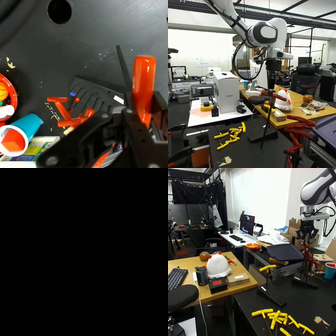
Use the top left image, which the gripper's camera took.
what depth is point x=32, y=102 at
Roughly 62 cm.
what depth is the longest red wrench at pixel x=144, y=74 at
Roughly 15 cm.
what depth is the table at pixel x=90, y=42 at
Roughly 52 cm.
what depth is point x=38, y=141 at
Roughly 63 cm.
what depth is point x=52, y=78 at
Roughly 58 cm.
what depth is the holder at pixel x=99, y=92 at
Roughly 54 cm.
